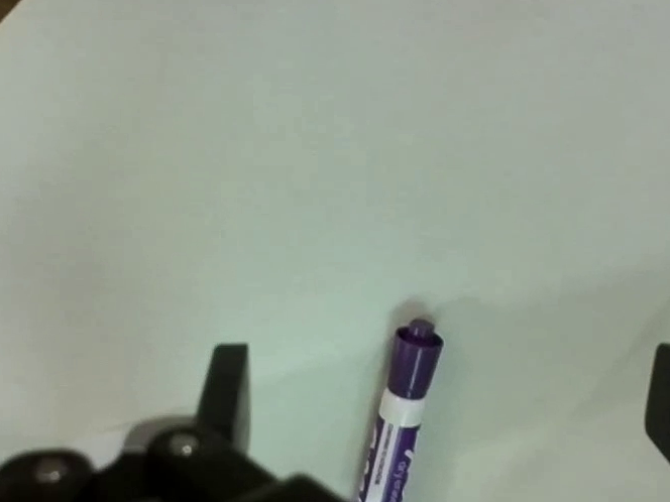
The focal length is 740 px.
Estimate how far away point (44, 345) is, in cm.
28.3
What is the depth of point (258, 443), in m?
0.302
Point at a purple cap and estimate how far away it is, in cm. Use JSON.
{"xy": [416, 345], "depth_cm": 26.7}
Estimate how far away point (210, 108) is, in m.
0.254
